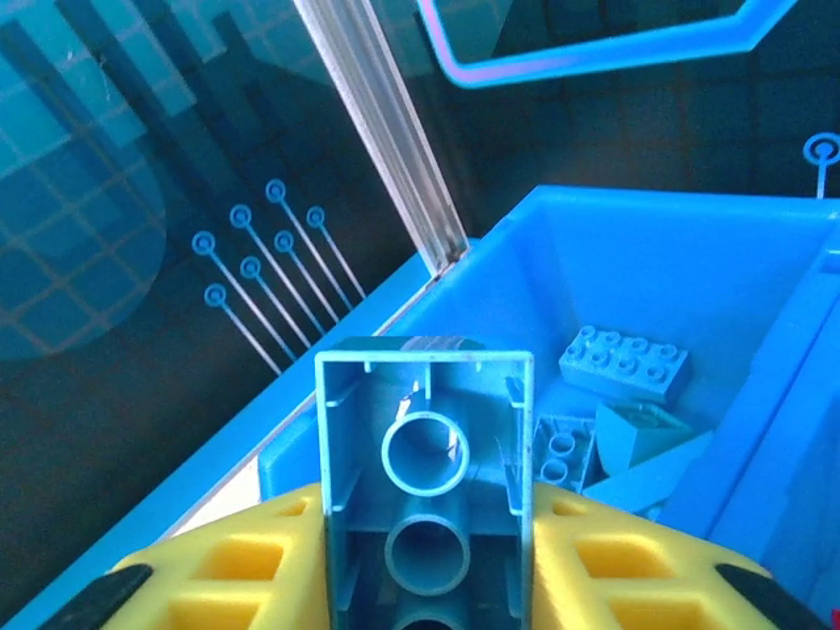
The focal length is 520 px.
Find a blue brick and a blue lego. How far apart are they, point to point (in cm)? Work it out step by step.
Blue brick: pixel (634, 433), depth ≈ 22.9 cm
Blue lego: pixel (441, 517), depth ≈ 7.6 cm
Offset across the image ≈ 9.5 cm
Depth offset = 22.9 − 7.6 = 15.3 cm
Total distance = √(offset across the image² + depth offset²) = √(9.5² + 15.3²) = 18.0 cm
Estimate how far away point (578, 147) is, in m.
0.363
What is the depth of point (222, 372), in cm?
43.9
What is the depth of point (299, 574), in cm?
6.1
